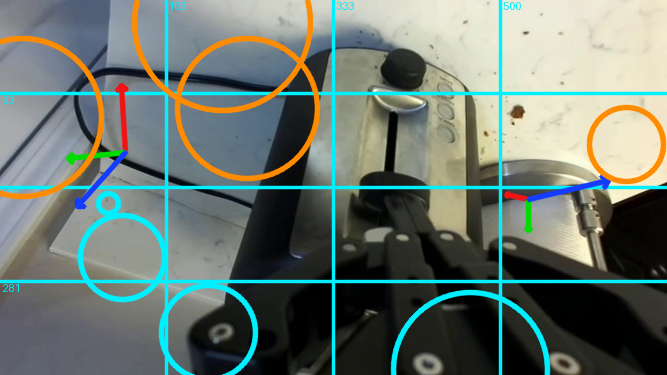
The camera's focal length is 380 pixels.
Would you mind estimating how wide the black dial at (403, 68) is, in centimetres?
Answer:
2.6cm.
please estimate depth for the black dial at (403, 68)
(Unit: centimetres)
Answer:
23.4cm.
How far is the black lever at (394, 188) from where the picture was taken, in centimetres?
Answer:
17.6cm.
